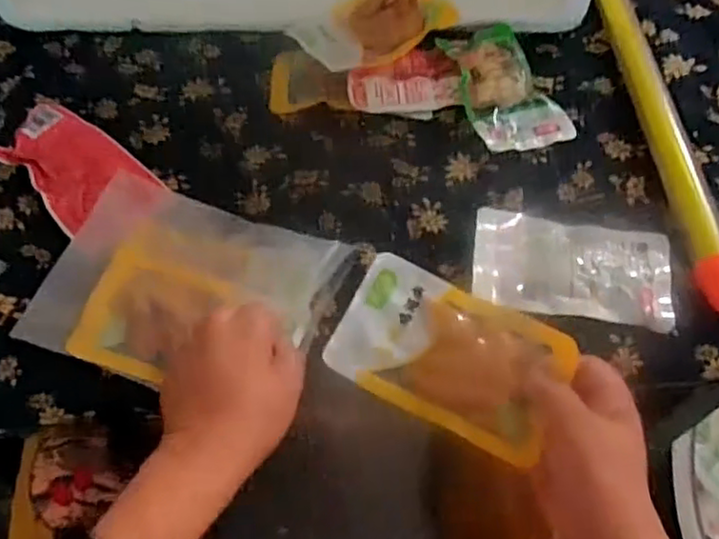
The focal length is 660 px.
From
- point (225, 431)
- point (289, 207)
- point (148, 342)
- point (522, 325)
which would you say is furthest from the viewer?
point (289, 207)

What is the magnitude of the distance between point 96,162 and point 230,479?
0.978ft

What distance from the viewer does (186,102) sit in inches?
22.46

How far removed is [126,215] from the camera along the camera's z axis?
0.47m

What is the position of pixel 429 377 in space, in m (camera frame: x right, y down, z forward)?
(0.043, 0.066, 0.399)

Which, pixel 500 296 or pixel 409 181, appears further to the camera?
pixel 409 181

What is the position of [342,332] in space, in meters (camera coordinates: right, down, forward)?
(-0.011, 0.040, 0.414)

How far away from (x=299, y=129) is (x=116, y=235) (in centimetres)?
17.5

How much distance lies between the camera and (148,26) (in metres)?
0.62

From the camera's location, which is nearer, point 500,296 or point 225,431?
point 225,431

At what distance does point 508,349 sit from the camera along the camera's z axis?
386 mm

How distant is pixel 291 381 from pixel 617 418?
178 mm

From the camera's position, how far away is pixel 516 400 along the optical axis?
0.37 m

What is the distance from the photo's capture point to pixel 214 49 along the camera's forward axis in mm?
610

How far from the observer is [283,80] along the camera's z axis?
581 millimetres

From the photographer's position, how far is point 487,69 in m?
0.56

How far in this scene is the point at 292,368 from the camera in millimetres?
377

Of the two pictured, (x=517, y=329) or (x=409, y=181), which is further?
(x=409, y=181)

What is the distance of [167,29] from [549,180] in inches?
15.05

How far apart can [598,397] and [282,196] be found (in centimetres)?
27.1

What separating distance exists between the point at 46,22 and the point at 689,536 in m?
0.79

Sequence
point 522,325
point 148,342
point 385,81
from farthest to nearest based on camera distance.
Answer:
point 385,81 → point 148,342 → point 522,325

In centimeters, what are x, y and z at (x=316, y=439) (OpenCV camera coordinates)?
(-5.8, 23.0, 88.8)
